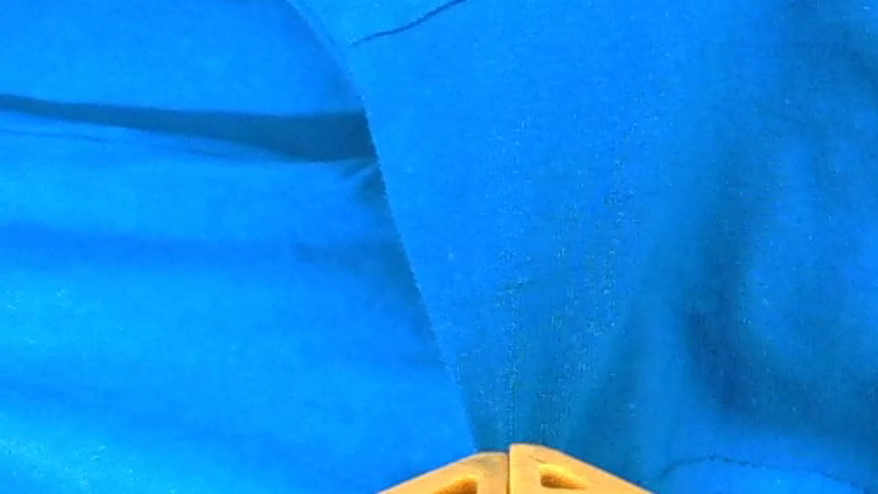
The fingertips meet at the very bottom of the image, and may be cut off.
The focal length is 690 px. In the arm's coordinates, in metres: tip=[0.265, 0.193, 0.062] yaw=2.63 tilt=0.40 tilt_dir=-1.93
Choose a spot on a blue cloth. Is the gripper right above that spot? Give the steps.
Blue cloth: at (393, 147)
Spot straight below the gripper: (523, 417)
Gap right in the picture ≈ -0.023 m
Gap up in the picture ≈ 0.048 m
Picture right, in the arm's axes = (cos(yaw), sin(yaw)) = (cos(2.63), sin(2.63)) = (-0.872, 0.490)
Picture up, in the arm's axes = (-sin(yaw), cos(yaw)) = (-0.490, -0.872)
Move = gap right * picture right + gap up * picture up = -0.023 * (-0.872, 0.490) + 0.048 * (-0.490, -0.872) = (-0.003, -0.053) m
Goal = tip + move = (0.265, 0.193) + (-0.003, -0.053) = (0.262, 0.140) m
Length of the move = sqrt((-0.003)^2 + (-0.053)^2) = 0.053 m
Lined up (within 0.02 m)? 0.053 >= 0.02, so no
